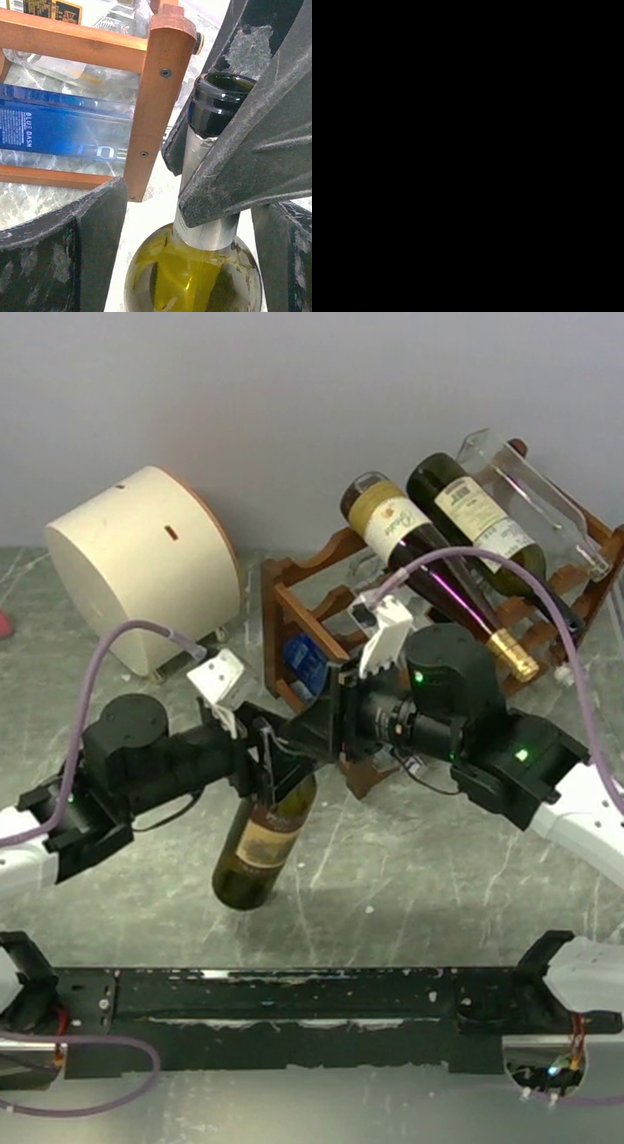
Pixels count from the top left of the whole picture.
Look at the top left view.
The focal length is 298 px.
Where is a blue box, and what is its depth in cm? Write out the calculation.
Pixel: (27, 119)
Opposite edges: (21, 150), (31, 88)
Apparent size = sqrt((31 - 21)^2 + (150 - 88)^2) = 63 px
Real size: about 7.4 cm
Depth = focal length * real size / apparent size = 298 * 7.4 / 63 = 35.0 cm
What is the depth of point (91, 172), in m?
0.39
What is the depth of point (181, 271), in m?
0.12
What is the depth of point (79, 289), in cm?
9.1
